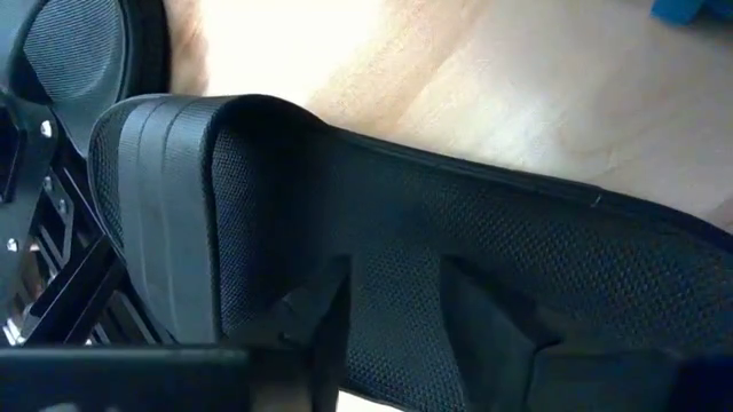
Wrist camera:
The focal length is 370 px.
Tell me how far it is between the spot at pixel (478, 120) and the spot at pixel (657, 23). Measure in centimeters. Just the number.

5.3

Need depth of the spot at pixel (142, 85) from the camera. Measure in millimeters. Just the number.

192

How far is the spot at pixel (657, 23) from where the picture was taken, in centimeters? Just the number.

9.9

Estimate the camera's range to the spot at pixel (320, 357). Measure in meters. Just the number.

0.061

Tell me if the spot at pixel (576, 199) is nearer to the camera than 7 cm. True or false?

false

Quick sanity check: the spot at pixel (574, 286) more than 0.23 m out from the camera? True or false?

false

